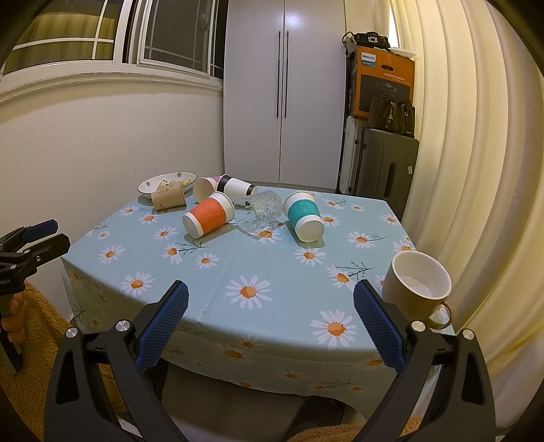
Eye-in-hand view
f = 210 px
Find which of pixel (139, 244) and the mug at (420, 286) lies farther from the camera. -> pixel (139, 244)
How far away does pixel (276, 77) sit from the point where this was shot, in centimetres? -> 136.5
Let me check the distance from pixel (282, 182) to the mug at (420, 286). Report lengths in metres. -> 1.634
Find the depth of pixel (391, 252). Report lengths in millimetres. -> 372
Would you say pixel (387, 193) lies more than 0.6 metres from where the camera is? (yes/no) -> Yes.
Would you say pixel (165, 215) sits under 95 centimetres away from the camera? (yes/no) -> Yes.
